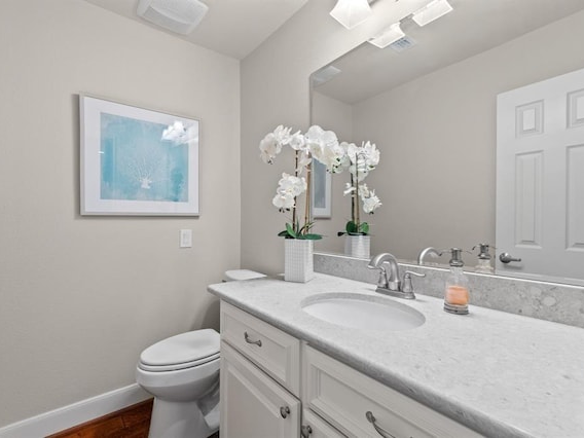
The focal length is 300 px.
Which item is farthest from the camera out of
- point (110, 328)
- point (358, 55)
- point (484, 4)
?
point (110, 328)

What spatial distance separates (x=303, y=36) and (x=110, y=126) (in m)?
1.23

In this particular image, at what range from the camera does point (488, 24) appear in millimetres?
998

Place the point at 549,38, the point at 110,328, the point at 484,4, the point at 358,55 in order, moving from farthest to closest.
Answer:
1. the point at 110,328
2. the point at 358,55
3. the point at 484,4
4. the point at 549,38

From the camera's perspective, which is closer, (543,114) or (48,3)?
(543,114)

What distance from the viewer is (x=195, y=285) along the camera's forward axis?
2089 millimetres

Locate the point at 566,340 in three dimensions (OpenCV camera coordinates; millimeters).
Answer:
(667, 296, 702)

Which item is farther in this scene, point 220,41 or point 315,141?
point 220,41

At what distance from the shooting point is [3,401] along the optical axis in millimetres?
1512

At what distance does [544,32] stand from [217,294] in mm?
1430

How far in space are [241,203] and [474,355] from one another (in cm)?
188

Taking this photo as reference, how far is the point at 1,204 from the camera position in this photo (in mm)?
1497

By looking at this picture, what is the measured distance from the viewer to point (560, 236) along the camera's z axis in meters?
0.84

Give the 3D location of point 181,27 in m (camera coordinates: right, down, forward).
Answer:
(-0.69, -1.20, 1.88)

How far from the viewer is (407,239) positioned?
126 centimetres

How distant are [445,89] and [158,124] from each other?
1641 millimetres

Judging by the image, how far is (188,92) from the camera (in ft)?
6.77

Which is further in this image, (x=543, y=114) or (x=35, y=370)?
(x=35, y=370)

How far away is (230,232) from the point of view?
2252mm

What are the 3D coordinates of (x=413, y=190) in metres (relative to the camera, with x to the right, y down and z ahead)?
(0.51, -0.12, 1.23)

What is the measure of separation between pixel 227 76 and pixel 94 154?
1.09 meters

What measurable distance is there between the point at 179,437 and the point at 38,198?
140 cm

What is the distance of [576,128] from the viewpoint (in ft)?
2.63
